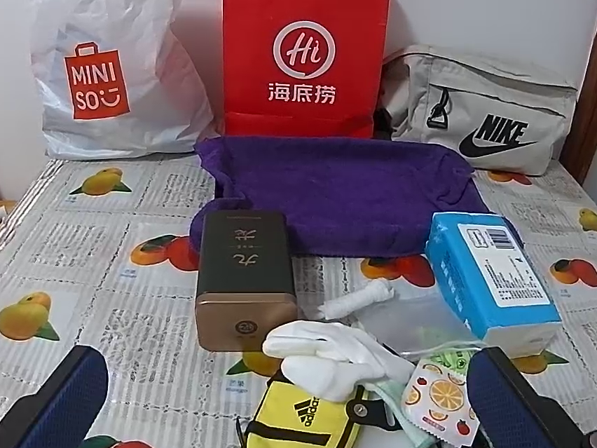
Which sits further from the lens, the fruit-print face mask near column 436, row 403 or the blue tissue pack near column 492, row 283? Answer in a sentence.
Comparing the fruit-print face mask near column 436, row 403 and the blue tissue pack near column 492, row 283, the more distant object is the blue tissue pack.
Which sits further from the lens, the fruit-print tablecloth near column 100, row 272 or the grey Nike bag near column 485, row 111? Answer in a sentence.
Comparing the fruit-print tablecloth near column 100, row 272 and the grey Nike bag near column 485, row 111, the more distant object is the grey Nike bag.
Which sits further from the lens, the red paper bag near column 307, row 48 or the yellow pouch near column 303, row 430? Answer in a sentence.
Comparing the red paper bag near column 307, row 48 and the yellow pouch near column 303, row 430, the more distant object is the red paper bag.
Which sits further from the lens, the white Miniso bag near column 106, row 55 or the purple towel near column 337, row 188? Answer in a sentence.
Comparing the white Miniso bag near column 106, row 55 and the purple towel near column 337, row 188, the more distant object is the purple towel.
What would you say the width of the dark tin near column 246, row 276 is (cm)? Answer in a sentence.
The real width of the dark tin near column 246, row 276 is roughly 7.8 centimeters.
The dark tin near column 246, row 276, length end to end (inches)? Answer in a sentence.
The longest side of the dark tin near column 246, row 276 is approximately 5.3 inches.
